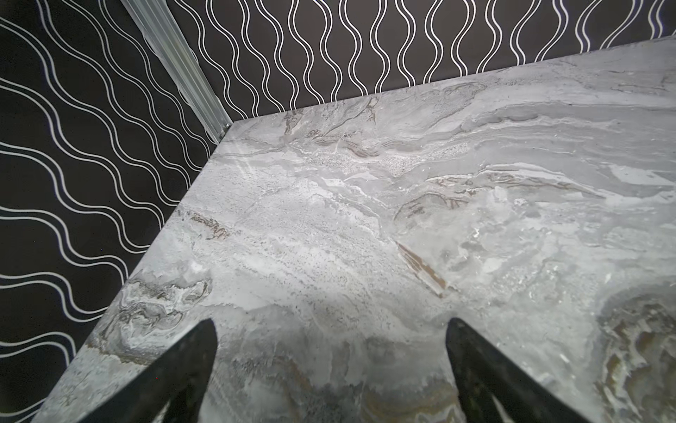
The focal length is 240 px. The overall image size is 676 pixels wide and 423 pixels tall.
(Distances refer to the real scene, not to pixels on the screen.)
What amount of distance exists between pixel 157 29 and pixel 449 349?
1.714 feet

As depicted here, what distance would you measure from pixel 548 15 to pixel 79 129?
2.045 feet

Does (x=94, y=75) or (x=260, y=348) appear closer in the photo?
(x=260, y=348)

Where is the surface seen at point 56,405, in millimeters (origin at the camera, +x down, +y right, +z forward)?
(145, -206, 177)

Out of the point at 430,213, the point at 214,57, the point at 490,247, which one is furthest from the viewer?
the point at 214,57

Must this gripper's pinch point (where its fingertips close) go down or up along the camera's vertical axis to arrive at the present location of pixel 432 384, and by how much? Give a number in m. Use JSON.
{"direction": "down", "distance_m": 0.048}

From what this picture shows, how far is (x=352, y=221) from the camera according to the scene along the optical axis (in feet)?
0.74

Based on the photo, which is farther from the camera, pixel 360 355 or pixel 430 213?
pixel 430 213

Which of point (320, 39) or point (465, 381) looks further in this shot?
point (320, 39)

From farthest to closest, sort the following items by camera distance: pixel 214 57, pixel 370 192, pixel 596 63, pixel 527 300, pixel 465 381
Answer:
pixel 214 57 → pixel 596 63 → pixel 370 192 → pixel 527 300 → pixel 465 381

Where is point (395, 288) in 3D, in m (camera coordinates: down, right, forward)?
(0.062, 0.046, 0.175)

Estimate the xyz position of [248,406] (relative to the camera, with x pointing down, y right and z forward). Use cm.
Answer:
(12.3, -5.3, 14.9)

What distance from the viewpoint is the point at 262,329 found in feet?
0.58

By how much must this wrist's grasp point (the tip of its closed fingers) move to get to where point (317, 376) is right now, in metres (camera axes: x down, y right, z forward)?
(0.055, -0.009, 0.056)

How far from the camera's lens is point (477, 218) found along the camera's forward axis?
196 mm

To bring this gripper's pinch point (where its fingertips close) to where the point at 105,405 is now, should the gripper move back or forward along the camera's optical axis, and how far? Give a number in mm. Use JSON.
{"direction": "back", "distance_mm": 37}

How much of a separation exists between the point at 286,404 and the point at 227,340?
6.4 cm

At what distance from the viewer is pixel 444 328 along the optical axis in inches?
5.96

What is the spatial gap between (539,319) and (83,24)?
52.6 cm

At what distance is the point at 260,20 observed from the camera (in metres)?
0.38

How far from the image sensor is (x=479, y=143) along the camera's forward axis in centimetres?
25.3

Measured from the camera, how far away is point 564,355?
13.0 cm

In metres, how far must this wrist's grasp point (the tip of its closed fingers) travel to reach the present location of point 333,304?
0.09

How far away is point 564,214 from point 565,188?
29 mm

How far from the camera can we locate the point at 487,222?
0.19m

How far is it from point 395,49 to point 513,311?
14.64 inches

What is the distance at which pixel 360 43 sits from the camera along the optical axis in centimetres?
38.1
